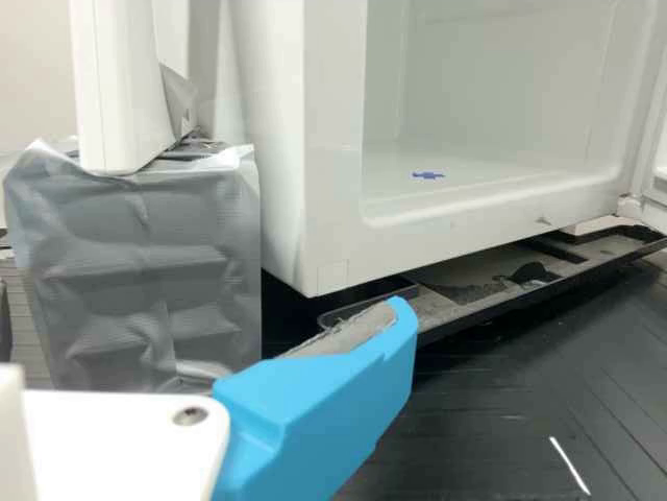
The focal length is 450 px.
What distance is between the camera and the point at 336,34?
0.628 ft

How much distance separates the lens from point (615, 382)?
0.743ft

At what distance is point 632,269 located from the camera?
1.161ft

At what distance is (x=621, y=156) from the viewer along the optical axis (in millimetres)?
361

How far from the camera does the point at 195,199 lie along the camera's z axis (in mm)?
184

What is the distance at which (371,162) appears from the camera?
1.346 feet

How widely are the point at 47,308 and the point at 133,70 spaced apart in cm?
9.9

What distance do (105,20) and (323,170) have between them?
0.324 feet

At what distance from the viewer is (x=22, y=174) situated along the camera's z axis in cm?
16.5

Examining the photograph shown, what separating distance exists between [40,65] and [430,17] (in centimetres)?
63.0

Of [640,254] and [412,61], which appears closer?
[640,254]

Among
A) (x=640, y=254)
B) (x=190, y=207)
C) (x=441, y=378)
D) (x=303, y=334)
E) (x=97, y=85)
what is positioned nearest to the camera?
(x=97, y=85)

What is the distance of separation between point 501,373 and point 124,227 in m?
0.19

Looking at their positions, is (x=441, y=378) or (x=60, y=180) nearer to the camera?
(x=60, y=180)

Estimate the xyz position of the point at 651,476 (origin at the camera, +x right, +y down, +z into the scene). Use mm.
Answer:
(119, 86, 173)

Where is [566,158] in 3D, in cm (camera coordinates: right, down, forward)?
(19.6, -7.9, 39.3)

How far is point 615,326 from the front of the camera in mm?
276

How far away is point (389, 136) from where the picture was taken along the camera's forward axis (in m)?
0.55

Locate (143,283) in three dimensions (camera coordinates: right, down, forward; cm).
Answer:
(-8.1, 1.4, 19.1)

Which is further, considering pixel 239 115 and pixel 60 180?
pixel 239 115

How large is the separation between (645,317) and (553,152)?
0.569 ft

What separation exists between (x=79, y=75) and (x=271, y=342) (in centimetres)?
15.9

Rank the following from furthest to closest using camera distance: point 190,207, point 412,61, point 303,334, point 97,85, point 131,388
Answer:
point 412,61 → point 303,334 → point 131,388 → point 190,207 → point 97,85
